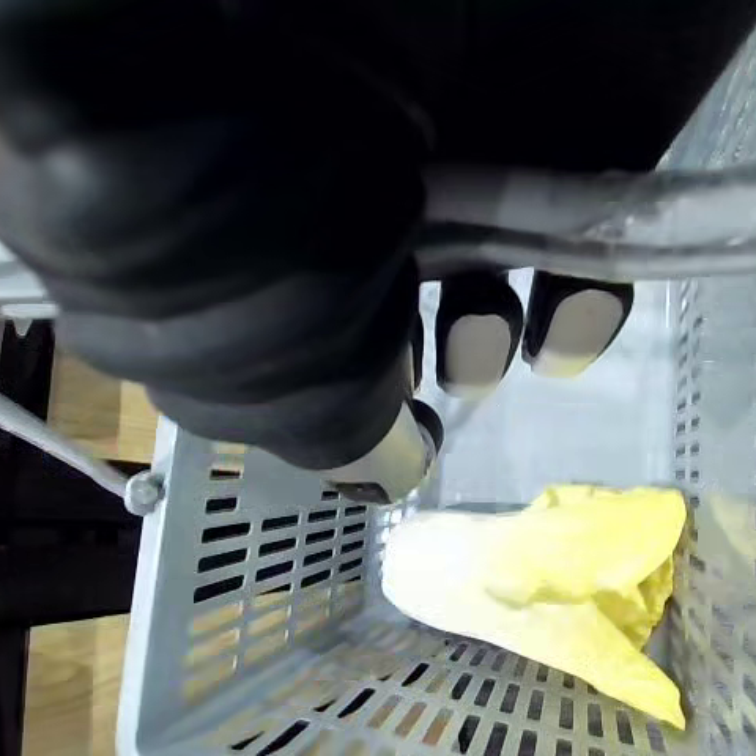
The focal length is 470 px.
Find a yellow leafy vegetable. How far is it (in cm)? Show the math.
Pixel: (561, 581)
Endpoints: (397, 607), (662, 607)
Size in pixels = 662 - 397 = 265 px
Real size: about 15.8 cm
Distance from the camera = focal length * real size / size in pixels = 470 * 15.8 / 265 = 28.0 cm
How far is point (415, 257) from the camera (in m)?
0.067
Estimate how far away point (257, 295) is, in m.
0.053
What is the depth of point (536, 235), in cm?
6.4
